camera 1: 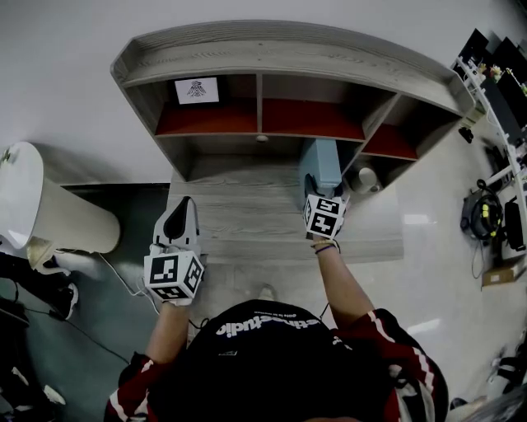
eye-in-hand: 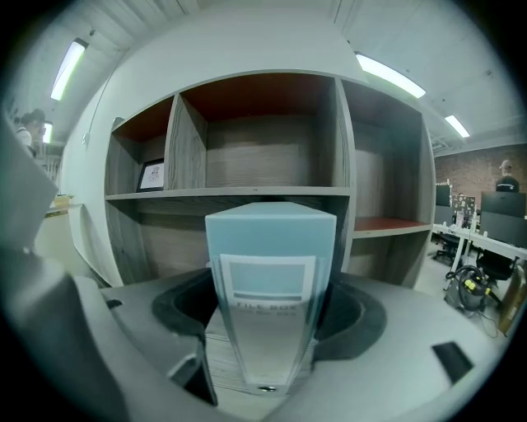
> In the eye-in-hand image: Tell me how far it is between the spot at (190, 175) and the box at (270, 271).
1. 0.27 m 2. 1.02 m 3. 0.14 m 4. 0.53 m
1
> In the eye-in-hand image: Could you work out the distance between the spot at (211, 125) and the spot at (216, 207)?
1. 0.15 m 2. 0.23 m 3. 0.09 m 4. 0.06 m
2
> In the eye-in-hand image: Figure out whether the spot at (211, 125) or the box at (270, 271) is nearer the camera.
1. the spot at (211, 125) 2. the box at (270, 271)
2
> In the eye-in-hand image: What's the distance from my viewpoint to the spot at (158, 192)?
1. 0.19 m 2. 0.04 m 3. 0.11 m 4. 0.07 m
1
